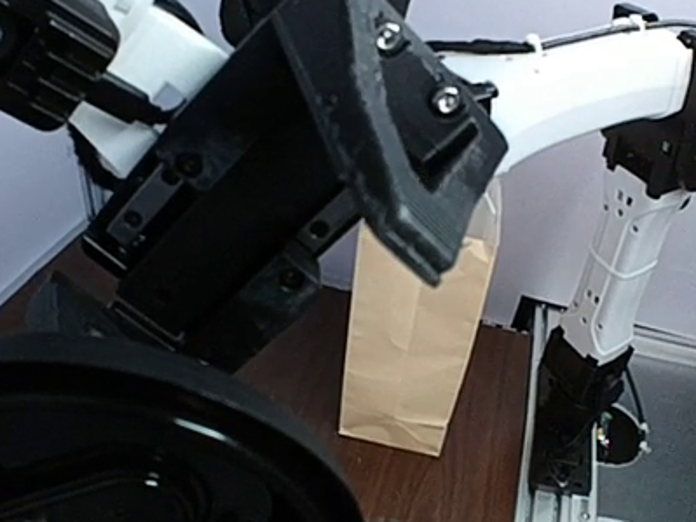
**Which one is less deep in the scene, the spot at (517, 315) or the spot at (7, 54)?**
the spot at (7, 54)

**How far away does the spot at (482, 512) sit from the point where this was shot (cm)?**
54.7 centimeters

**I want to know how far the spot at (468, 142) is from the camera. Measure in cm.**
13.5 centimeters

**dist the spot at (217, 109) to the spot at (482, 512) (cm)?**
52.5 centimeters

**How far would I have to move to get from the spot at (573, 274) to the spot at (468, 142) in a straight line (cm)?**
71.7 centimeters

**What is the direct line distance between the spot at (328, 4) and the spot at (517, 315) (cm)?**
77.7 centimeters

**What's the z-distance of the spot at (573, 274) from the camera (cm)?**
78.9 centimeters

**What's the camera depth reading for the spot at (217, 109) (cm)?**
14.6 centimeters

